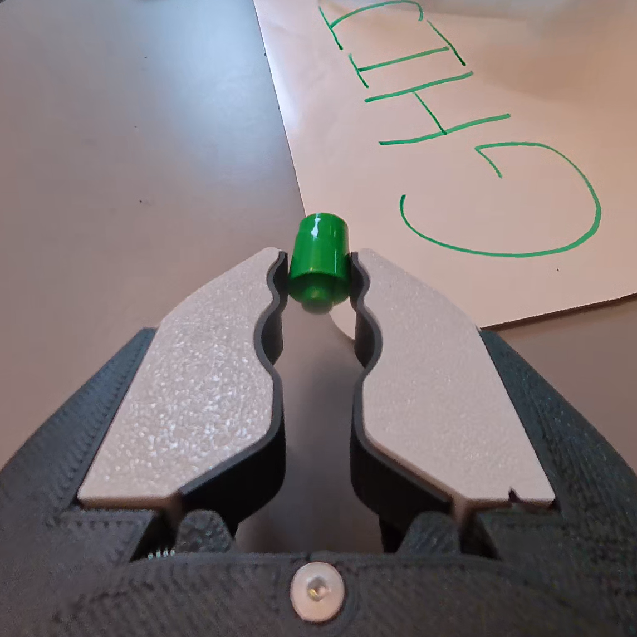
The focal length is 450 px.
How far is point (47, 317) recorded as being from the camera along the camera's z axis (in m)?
0.183

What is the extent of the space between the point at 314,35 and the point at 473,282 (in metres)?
0.186

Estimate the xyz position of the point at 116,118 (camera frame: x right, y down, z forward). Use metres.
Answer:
(-0.109, -0.109, 0.235)

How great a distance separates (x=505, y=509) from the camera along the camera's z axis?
65 mm

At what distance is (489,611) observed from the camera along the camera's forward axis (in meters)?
0.051

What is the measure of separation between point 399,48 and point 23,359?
0.244 meters

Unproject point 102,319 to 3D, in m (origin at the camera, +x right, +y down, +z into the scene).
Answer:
(-0.087, 0.000, 0.181)

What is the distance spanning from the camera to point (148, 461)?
2.75 inches

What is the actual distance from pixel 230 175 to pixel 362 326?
0.461ft

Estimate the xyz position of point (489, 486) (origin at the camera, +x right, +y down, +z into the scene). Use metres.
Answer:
(0.025, 0.024, 0.067)

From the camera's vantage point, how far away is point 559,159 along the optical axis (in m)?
0.201

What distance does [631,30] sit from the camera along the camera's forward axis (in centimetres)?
23.9

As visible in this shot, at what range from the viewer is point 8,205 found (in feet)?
0.695

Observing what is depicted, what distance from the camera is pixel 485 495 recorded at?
66 mm

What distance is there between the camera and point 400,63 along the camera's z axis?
239mm
